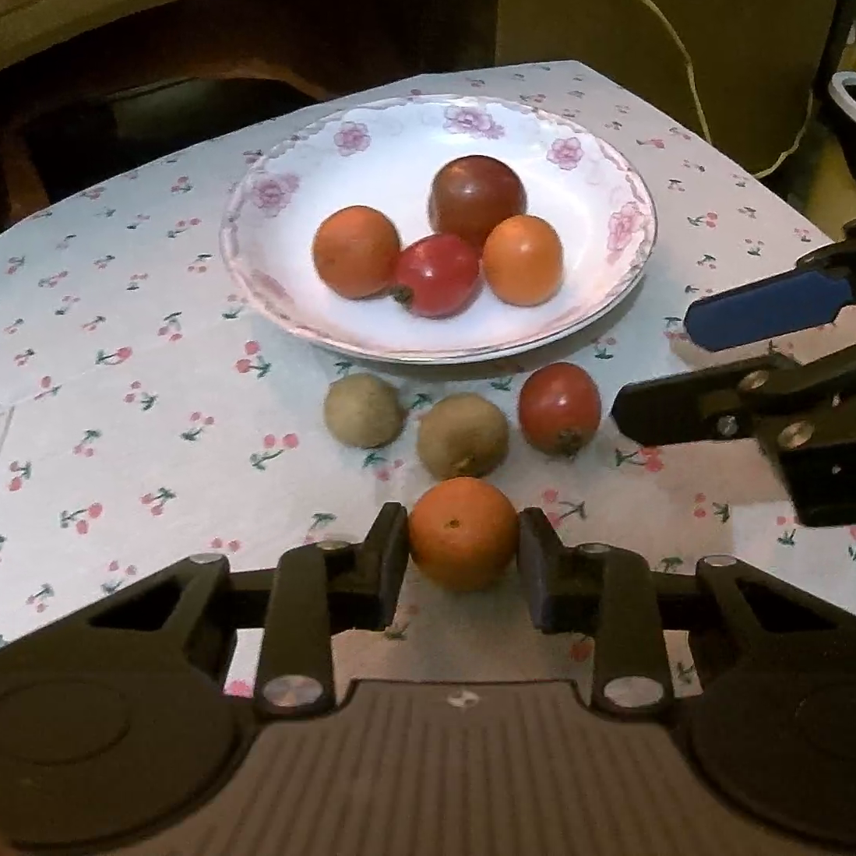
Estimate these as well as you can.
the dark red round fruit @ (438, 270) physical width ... 3.1 centimeters
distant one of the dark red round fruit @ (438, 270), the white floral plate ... the white floral plate
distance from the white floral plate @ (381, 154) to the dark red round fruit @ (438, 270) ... 11.1 centimeters
